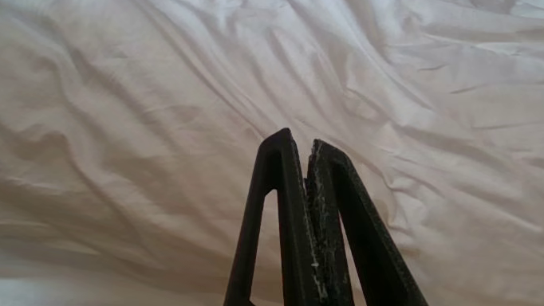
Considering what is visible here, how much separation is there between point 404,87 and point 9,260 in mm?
435

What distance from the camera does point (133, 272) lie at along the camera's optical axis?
0.484 metres

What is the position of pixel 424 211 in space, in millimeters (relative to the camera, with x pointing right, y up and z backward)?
(112, -44, -382)

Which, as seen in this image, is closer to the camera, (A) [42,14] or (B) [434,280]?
(B) [434,280]

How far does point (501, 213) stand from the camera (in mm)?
375

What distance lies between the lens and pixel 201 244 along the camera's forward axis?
399 millimetres

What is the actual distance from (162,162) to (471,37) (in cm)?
28.6

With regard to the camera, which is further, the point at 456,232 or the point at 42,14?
the point at 42,14

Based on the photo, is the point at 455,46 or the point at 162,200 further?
the point at 455,46

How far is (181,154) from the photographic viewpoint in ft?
1.255

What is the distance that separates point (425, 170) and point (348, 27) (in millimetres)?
150

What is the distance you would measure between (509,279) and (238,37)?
0.935ft

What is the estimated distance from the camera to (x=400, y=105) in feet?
1.353

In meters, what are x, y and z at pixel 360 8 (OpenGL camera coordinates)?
(0.080, 0.131, -0.486)

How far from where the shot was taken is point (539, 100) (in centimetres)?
41.3

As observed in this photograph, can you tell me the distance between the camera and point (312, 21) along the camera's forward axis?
466 mm

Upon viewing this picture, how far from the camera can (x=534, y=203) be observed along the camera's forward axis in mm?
377

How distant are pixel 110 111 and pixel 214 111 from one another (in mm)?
84

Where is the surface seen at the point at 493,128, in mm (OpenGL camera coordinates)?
(168, 18, -399)

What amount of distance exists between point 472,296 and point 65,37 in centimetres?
37.2

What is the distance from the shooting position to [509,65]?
43.3 centimetres
